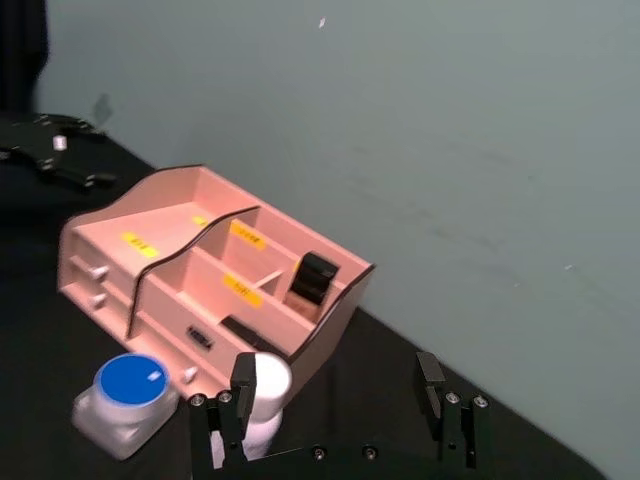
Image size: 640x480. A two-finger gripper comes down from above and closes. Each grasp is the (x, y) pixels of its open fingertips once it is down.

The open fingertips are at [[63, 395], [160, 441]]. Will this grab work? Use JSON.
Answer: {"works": true}

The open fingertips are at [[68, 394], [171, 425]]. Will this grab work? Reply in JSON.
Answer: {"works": true}

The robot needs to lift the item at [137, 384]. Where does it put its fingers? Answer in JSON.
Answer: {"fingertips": [[76, 387], [166, 430]]}

